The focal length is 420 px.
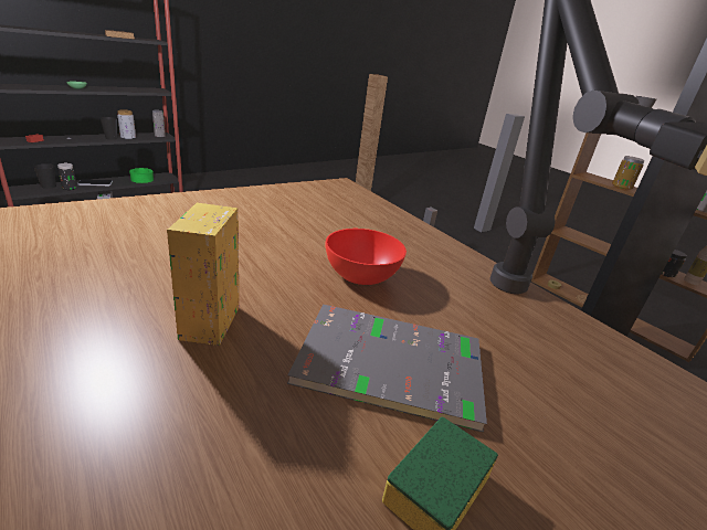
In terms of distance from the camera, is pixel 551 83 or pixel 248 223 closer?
pixel 551 83

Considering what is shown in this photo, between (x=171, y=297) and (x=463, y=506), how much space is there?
1.656ft

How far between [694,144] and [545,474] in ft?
1.283

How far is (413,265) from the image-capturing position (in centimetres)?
85.4

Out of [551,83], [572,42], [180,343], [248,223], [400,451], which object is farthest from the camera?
[248,223]

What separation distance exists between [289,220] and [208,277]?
1.542ft

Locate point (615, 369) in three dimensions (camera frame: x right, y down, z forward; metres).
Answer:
(0.397, 0.158, 0.637)

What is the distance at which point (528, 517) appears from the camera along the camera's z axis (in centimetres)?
41.5

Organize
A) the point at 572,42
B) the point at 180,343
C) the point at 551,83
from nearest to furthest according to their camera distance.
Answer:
the point at 180,343 < the point at 572,42 < the point at 551,83

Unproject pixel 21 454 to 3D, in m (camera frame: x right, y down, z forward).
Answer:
(-0.322, 0.184, 0.408)

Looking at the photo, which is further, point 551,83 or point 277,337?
point 551,83

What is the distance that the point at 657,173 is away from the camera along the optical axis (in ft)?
4.220

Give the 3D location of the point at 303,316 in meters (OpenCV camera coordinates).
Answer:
(-0.079, 0.080, 0.659)

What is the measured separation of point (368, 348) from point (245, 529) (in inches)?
10.65

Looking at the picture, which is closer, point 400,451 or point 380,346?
point 400,451

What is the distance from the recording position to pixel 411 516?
38.4 cm

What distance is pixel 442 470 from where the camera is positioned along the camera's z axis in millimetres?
403

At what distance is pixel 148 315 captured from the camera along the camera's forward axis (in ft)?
2.019

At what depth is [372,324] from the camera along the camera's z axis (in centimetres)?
63.8

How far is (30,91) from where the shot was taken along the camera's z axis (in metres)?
1.808

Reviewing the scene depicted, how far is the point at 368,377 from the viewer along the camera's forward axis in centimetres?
53.7

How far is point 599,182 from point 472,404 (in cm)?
186.8

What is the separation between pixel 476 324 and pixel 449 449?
1.006 ft
